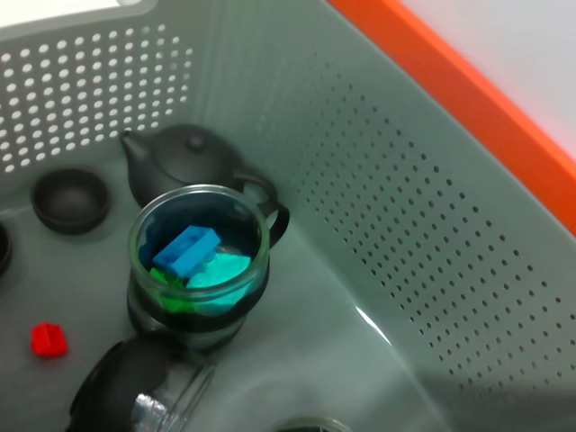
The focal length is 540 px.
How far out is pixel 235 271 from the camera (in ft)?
1.01

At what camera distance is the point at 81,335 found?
0.34 m

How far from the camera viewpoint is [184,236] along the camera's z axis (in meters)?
0.32

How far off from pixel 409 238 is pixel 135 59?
20.6 centimetres

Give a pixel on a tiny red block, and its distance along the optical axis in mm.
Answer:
(49, 338), 320 mm

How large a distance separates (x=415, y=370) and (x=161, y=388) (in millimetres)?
193

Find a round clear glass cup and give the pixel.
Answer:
(197, 262)

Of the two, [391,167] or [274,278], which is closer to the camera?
[391,167]

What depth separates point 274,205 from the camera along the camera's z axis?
39.8 centimetres

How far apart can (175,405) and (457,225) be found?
0.585 feet

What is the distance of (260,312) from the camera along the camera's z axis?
1.241 feet

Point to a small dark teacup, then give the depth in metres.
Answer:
(70, 199), 0.373 metres

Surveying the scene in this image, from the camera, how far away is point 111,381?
0.26 meters

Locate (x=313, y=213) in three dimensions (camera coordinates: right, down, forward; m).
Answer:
(0.015, -0.004, 0.403)

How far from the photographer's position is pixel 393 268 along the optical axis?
363 mm

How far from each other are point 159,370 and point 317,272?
0.17 m

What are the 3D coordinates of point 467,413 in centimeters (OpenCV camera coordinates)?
(11.5, 12.9, 36.3)

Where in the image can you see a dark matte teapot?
(181, 162)

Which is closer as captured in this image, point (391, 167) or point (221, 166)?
point (391, 167)

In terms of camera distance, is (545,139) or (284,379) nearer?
(545,139)

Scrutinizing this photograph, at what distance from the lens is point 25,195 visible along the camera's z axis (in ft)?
1.22
